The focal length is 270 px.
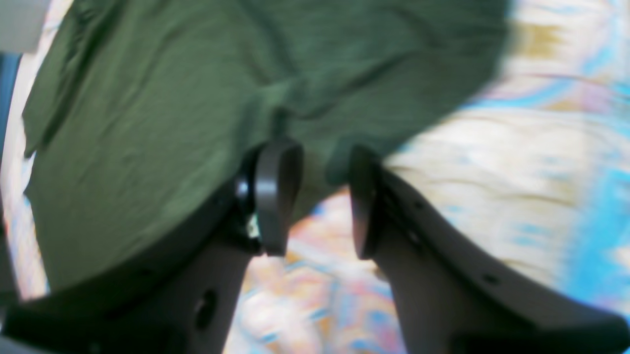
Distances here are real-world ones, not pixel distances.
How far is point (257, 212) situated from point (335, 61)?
0.105m

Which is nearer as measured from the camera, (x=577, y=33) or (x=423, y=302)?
(x=423, y=302)

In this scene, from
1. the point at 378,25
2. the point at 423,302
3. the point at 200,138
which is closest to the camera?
the point at 423,302

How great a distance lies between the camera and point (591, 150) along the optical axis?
0.097m

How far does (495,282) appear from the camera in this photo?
5.2 centimetres

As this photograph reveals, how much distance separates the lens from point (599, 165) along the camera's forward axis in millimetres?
96

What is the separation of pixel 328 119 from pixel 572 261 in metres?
0.124

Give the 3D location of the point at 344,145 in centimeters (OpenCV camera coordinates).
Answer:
(1.7, -1.8, 15.0)

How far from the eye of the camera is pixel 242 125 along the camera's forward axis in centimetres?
19.3

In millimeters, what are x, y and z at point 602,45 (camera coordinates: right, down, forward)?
(103, -47, 94)

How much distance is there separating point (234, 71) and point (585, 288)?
22.2 centimetres

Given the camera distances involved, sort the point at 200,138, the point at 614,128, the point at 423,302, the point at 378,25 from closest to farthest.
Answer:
the point at 423,302 → the point at 614,128 → the point at 378,25 → the point at 200,138

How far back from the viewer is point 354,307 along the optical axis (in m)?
0.153

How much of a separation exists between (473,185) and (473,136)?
0.021 meters

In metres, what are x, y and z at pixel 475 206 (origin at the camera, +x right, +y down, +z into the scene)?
(0.071, 0.013, 0.118)

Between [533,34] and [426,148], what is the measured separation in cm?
5.8

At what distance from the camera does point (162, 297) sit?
0.174 feet

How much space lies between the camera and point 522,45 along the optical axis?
0.349ft

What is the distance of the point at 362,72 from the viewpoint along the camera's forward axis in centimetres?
14.4

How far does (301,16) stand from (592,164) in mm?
158

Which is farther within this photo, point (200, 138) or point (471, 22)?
point (200, 138)

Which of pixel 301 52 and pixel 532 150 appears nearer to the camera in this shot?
pixel 532 150

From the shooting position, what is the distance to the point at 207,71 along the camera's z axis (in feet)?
0.693
